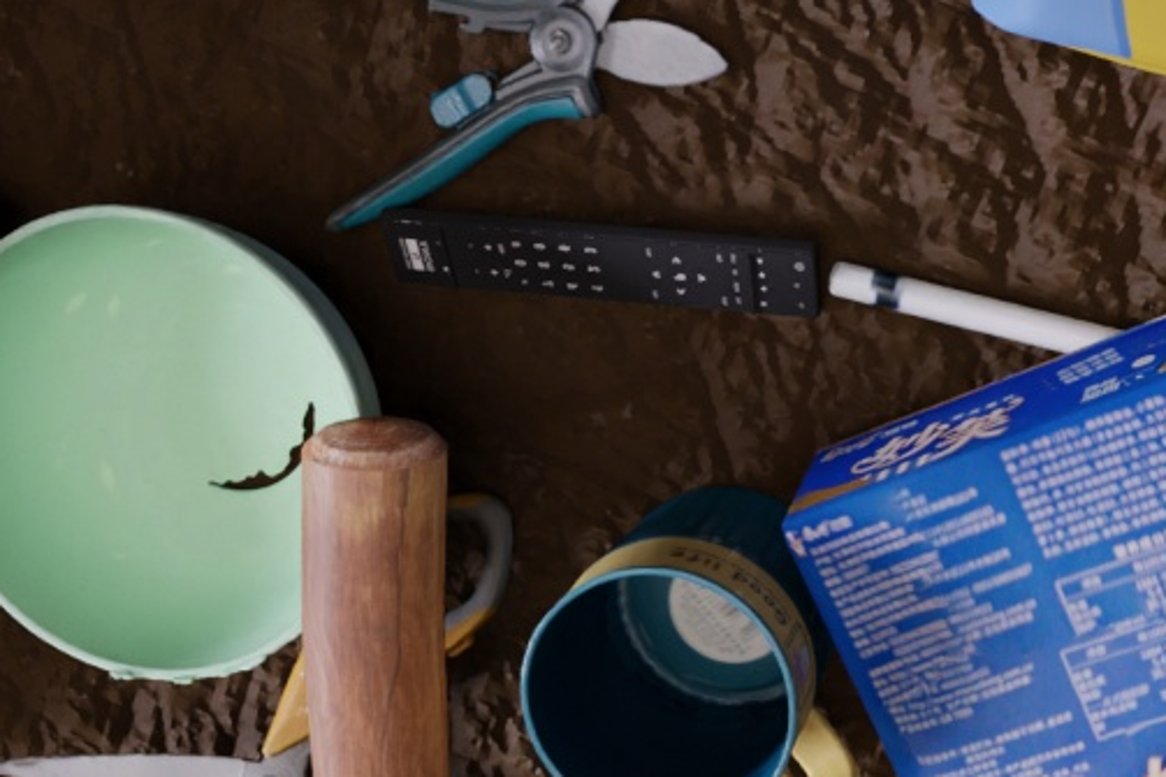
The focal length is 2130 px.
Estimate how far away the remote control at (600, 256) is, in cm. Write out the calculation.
Opposite edges: (388, 243), (822, 282)
True size parallel to the image plane ≈ 13.8 cm
Size in pixels = √((822 − 388)² + (282 − 243)²) = 436 px
Distance = focal length × true size / size in pixels = 2130 × 13.8 / 436 = 67.4 cm
